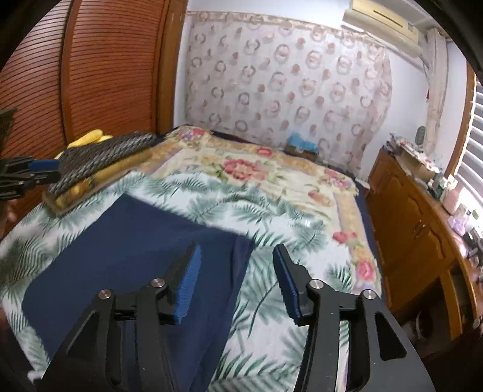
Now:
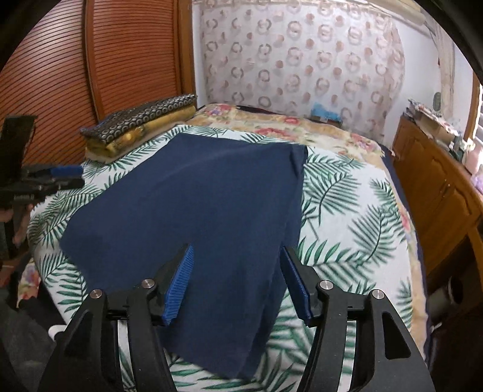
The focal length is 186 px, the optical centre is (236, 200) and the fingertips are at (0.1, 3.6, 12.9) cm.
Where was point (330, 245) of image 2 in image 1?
[255, 358]
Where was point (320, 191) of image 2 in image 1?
[260, 292]
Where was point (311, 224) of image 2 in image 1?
[240, 335]
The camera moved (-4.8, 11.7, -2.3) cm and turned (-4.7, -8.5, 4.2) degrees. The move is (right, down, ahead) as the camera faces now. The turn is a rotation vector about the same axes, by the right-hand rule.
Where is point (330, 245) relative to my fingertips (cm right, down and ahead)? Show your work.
Match in image 1: (255, 358)
Lens distortion: too large to triangulate
Depth ≈ 18.8 cm
Right of the camera ≈ 10.8 cm
Down from the camera ≈ 5.1 cm
Offset = (right, down, depth) - fingertips = (10.8, 5.1, 18.8) - (0.1, 3.6, 12.9) = (10.7, 1.5, 5.9) cm
Between the fingers? no
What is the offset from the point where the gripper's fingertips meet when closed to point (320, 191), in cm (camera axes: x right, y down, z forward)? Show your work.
Match in image 1: (260, 292)
Lens distortion: too large to triangulate
Depth ≈ 25.7 cm
Right of the camera ≈ 12.5 cm
Down from the camera ≈ -1.4 cm
Offset = (right, down, depth) - fingertips = (12.5, -1.4, 25.7) - (0.1, 3.6, 12.9) = (12.4, -5.0, 12.8) cm
Between the fingers? no
